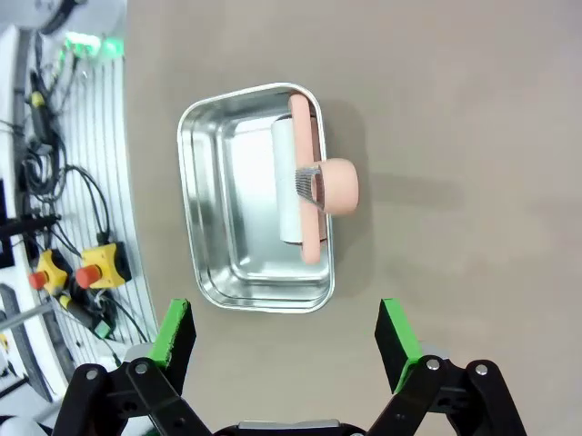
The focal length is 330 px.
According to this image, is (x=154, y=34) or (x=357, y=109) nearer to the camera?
(x=357, y=109)

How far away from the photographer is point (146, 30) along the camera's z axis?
0.327m

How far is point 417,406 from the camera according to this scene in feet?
0.246

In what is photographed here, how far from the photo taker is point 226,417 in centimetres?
39.1

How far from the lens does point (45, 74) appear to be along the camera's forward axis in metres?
0.573

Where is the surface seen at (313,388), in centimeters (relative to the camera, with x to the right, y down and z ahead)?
(2.4, 18.8, 34.2)

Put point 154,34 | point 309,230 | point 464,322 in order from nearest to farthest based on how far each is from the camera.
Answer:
point 309,230 < point 464,322 < point 154,34

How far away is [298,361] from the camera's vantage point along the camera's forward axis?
0.340 metres

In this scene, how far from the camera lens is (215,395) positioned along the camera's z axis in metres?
0.388

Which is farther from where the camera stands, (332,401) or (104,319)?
(104,319)

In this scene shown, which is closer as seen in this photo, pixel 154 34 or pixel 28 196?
pixel 154 34

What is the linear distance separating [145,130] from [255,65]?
0.151m

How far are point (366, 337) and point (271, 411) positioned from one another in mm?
165

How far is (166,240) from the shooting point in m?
0.362

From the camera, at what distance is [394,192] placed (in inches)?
11.11

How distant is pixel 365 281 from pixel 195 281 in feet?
0.617

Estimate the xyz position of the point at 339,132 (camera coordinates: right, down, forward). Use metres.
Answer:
(0.042, -0.082, 0.287)

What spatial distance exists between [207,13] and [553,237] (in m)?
0.422

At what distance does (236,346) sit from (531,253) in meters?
0.329

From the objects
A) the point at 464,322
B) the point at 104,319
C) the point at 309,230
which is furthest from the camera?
the point at 104,319

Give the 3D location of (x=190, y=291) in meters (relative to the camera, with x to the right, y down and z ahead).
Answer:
(-0.118, 0.079, 0.365)

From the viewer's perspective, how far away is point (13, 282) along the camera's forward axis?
2.314ft

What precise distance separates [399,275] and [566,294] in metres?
0.186
